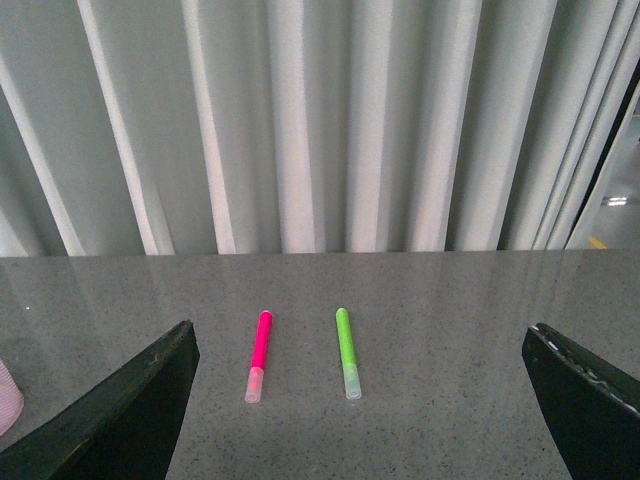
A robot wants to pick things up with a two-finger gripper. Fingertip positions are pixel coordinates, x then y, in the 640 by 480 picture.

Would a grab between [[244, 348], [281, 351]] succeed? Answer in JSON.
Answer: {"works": true}

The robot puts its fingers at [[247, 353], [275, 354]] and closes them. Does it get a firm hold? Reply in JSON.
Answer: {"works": true}

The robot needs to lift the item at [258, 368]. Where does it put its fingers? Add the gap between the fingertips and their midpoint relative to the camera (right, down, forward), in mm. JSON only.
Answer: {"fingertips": [[246, 354], [276, 354]], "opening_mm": 36, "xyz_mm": [-69, 128, 467]}

